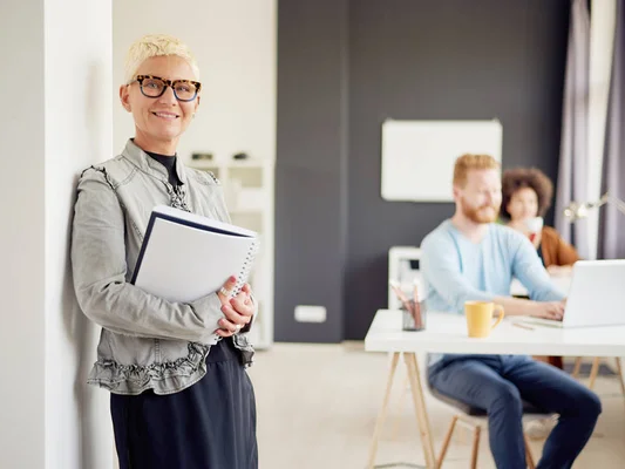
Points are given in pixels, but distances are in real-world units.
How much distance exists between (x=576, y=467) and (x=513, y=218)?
7.09 feet

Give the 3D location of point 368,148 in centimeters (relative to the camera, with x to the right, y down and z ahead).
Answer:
(47, -72, 695)

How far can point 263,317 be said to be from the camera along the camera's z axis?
6.41m

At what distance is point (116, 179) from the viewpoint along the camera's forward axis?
68.7 inches

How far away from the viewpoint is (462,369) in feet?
9.65

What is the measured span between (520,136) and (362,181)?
134 centimetres

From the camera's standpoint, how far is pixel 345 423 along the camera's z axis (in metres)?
4.34

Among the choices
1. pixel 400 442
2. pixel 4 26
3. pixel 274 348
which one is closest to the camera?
pixel 4 26

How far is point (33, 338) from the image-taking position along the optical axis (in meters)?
1.59

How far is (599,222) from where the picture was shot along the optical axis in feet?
17.3

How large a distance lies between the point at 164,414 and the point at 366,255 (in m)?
5.28

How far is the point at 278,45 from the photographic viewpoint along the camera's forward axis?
6665 millimetres

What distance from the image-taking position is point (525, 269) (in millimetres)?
3251

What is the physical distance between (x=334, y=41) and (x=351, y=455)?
12.6 ft

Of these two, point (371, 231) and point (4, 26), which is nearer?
point (4, 26)

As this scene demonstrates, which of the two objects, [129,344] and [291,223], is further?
[291,223]

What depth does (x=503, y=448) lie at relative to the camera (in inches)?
109

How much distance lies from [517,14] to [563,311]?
439 cm

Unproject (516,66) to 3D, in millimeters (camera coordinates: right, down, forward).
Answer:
(1673, -1380, 6802)

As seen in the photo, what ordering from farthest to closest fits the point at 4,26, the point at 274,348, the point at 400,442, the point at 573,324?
1. the point at 274,348
2. the point at 400,442
3. the point at 573,324
4. the point at 4,26

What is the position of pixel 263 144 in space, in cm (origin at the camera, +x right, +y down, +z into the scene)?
(-40, -73, 673)

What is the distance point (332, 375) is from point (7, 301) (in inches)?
164

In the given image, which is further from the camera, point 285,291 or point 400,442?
point 285,291
